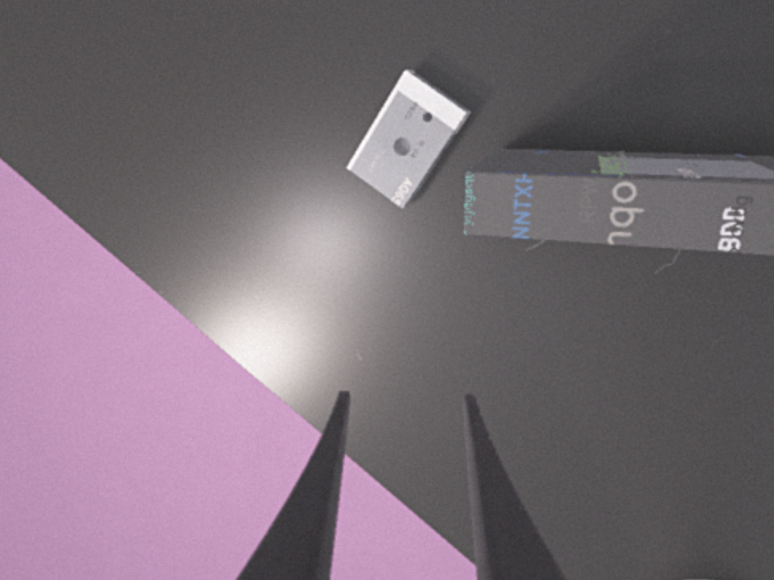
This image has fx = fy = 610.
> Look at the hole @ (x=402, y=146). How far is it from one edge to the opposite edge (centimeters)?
1.1
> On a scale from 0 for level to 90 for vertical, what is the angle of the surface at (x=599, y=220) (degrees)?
0
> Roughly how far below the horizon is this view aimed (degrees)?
65
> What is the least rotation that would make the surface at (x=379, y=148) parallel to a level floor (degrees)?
0
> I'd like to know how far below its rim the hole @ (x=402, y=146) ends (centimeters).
0.6
